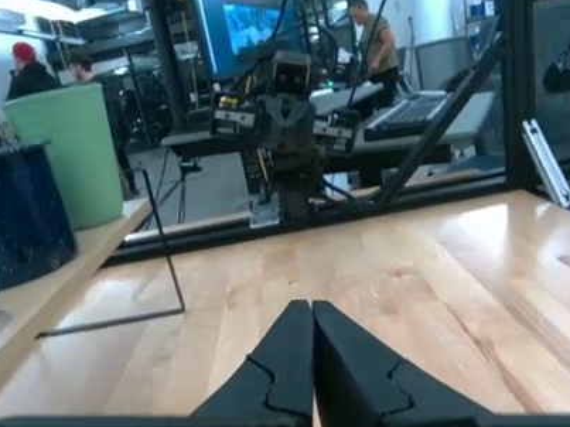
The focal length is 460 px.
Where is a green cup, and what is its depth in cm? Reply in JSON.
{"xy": [60, 118], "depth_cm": 38.5}
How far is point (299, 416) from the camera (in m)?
0.057
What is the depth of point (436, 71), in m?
3.469
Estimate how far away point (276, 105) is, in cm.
55.3
